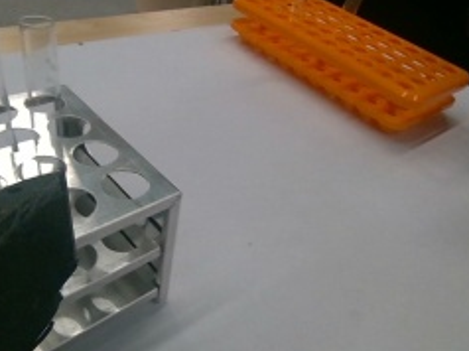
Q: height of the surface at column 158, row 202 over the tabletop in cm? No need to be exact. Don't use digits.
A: Seven centimetres.
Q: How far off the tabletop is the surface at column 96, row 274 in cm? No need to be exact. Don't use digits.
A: Four centimetres.
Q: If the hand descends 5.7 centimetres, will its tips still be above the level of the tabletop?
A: Yes.
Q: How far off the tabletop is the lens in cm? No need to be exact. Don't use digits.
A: Nineteen centimetres.
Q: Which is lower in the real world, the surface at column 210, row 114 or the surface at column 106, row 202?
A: The surface at column 210, row 114.
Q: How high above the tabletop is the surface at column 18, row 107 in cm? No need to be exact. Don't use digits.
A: Seven centimetres.
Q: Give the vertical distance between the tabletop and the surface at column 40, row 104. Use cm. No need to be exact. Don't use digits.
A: Seven centimetres.
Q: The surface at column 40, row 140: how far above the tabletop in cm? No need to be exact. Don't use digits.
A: Seven centimetres.
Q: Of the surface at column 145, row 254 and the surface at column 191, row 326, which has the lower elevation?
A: The surface at column 191, row 326.
